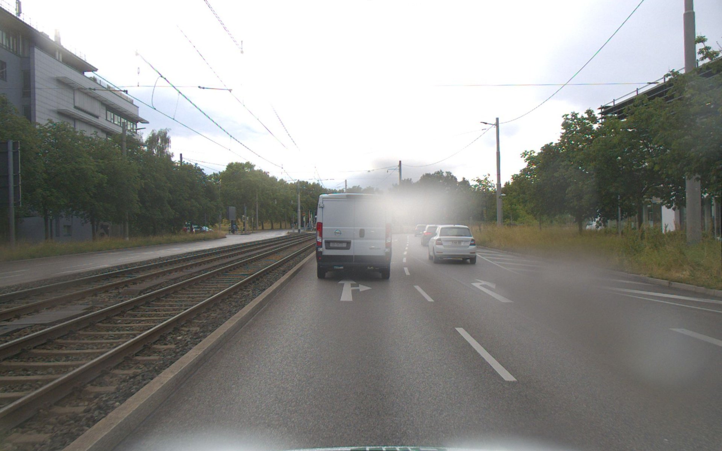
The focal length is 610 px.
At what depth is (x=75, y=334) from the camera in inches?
342

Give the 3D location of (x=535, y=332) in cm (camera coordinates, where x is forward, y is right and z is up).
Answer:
(860, 239, -150)

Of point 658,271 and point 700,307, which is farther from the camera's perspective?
point 658,271

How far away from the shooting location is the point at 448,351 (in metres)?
7.33

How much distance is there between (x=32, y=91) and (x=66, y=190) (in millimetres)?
23074

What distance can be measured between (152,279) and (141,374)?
11906 mm

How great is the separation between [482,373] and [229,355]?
112 inches

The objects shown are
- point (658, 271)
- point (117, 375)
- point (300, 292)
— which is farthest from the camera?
point (658, 271)

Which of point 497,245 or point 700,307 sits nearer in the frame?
point 700,307

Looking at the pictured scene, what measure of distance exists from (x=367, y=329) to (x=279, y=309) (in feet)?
7.62

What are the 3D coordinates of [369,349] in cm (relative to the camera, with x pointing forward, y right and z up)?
(746, 4, -149)

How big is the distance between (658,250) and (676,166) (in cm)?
277

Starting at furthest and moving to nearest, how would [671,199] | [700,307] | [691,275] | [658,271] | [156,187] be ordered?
[156,187] > [671,199] > [658,271] > [691,275] > [700,307]

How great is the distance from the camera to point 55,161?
44761mm

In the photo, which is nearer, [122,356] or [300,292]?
[122,356]

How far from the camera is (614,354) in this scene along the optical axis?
285 inches

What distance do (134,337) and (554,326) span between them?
20.1 ft

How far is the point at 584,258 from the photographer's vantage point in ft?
72.7

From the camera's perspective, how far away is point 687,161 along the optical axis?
16.8m

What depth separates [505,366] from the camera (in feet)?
21.6

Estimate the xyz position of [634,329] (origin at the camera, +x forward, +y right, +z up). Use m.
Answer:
(8.99, 3.97, -1.52)

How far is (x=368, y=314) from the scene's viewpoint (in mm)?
10128

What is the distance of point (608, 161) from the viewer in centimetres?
2400
